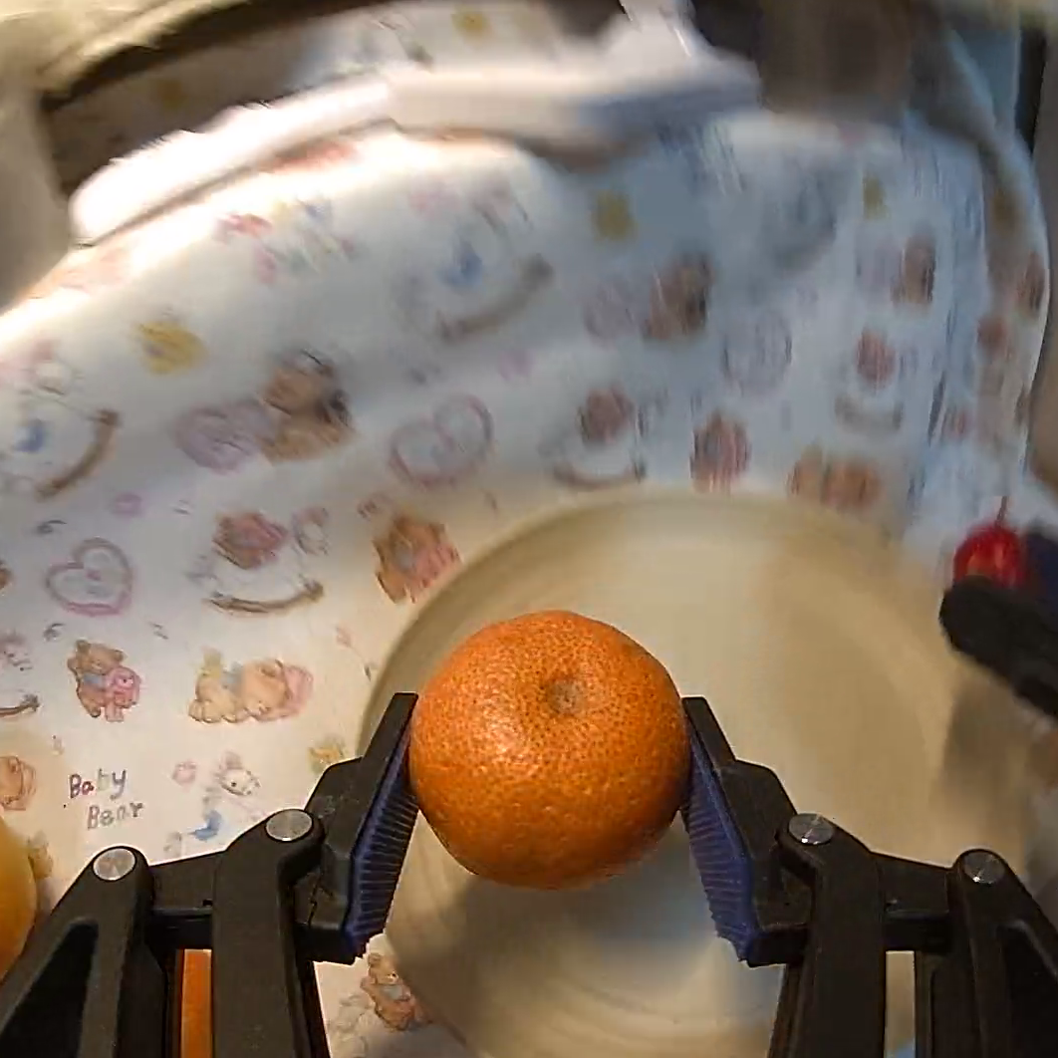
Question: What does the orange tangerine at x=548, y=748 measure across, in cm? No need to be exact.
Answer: Approx. 5cm.

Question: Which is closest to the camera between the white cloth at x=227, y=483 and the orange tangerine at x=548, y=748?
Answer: The orange tangerine.

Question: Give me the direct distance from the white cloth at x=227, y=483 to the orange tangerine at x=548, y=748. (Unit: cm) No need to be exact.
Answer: Approx. 14cm.

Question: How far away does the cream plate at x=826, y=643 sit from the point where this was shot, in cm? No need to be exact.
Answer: Approx. 19cm.

